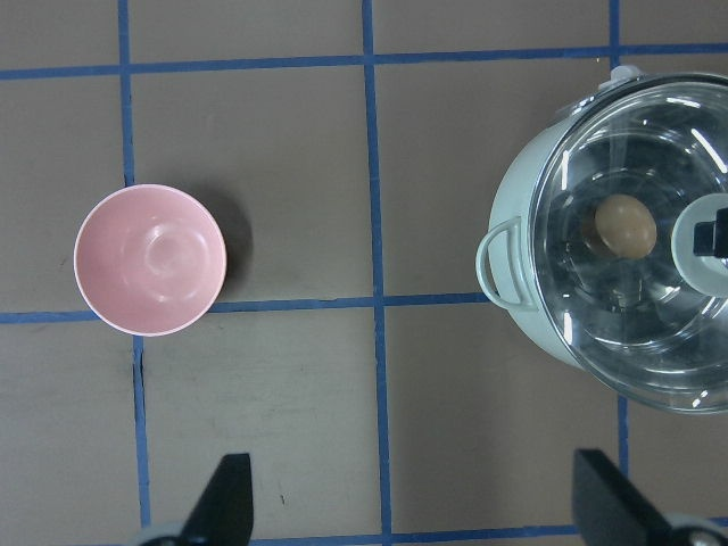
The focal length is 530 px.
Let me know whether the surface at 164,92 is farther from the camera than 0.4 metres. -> yes
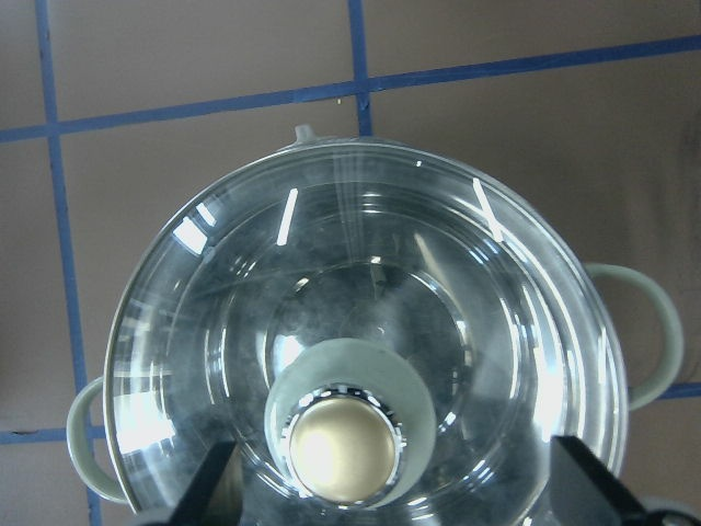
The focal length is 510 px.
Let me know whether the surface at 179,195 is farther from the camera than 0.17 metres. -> yes
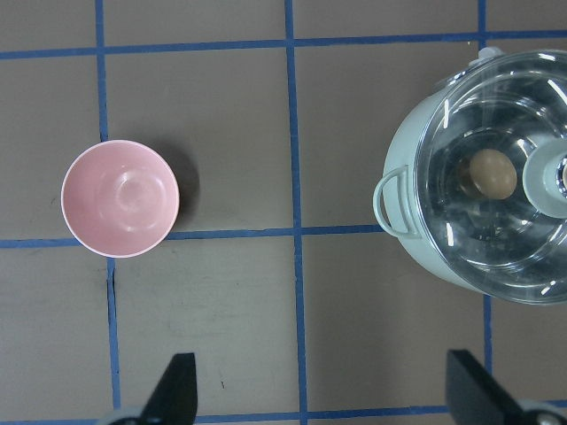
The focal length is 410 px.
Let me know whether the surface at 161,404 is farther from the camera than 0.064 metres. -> yes
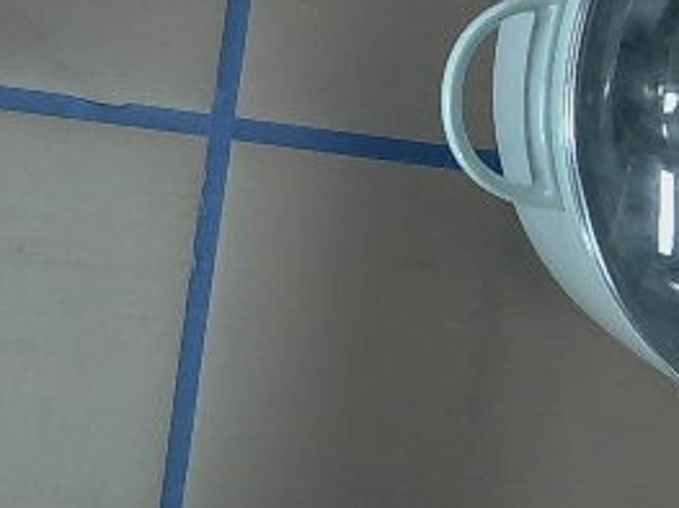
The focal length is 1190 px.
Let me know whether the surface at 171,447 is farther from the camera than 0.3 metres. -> yes
